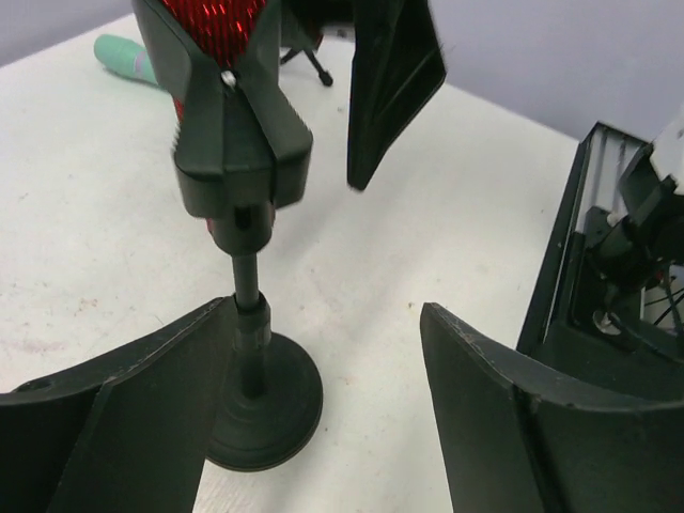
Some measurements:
Let me know the depth of pixel (96,310). Use cm. Answer in JSON.
Answer:
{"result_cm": 35.9}
Out of pixel (190,152) and pixel (440,158), which one is the farther away? Answer in JSON.
Answer:
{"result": "pixel (440,158)"}
Okay, pixel (382,429) versus pixel (658,91): which one's closer to the camera? Answer in JSON.
Answer:
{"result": "pixel (382,429)"}
